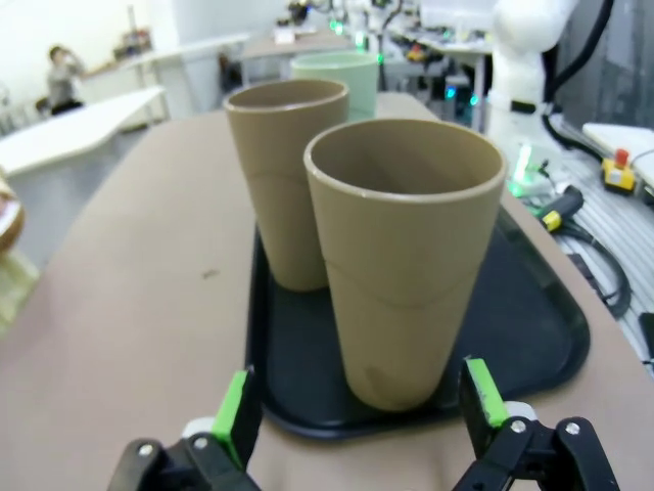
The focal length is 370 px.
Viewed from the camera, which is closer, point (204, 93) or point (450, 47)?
point (450, 47)

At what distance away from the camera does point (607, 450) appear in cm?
17.0

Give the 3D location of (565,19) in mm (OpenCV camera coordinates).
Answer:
(433, -419, 480)

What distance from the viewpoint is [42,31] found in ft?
9.691

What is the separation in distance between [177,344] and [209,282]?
0.073 metres

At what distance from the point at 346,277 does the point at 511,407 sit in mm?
85

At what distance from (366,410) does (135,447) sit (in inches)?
6.72

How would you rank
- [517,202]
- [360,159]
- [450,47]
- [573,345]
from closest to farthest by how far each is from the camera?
[360,159] → [573,345] → [517,202] → [450,47]

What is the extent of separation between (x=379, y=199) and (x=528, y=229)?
31.4 cm

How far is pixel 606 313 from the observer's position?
260mm

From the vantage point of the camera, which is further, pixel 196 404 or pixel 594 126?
pixel 594 126

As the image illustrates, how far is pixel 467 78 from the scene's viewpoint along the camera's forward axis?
8.206 feet

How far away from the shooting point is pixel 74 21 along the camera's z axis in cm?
302.0

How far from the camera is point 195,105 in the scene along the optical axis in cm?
353.2

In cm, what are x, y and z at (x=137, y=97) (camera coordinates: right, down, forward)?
(-68.0, -55.2, 114.8)

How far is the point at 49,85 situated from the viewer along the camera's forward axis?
3.054 meters

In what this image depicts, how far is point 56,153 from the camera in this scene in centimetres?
80.6

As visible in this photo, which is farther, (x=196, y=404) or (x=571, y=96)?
(x=571, y=96)

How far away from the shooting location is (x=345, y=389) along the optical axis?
239mm

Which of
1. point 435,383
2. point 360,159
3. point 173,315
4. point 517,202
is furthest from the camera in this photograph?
point 517,202

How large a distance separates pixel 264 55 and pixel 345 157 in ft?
5.974

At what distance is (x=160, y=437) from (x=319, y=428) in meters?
0.109

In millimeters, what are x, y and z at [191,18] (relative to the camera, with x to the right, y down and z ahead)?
(-1406, -2421, 3195)
